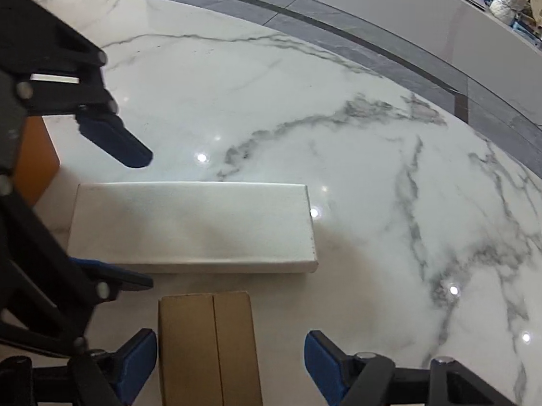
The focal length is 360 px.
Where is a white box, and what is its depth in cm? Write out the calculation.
Pixel: (167, 225)
Endpoints: (71, 226), (312, 227)
Size in pixels = √((312 - 71)² + (227 - 226)²) = 241 px
True size ≈ 15.2 cm
Distance from the camera = focal length × true size / size in pixels = 360 × 15.2 / 241 = 22.7 cm
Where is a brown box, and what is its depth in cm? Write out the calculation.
Pixel: (209, 371)
Endpoints: (160, 360), (255, 351)
Size in pixels = √((255 - 160)² + (360 - 351)²) = 95 px
True size ≈ 3.7 cm
Distance from the camera = focal length × true size / size in pixels = 360 × 3.7 / 95 = 14.0 cm
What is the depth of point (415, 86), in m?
1.06
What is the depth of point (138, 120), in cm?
29.2
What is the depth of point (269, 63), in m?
0.35
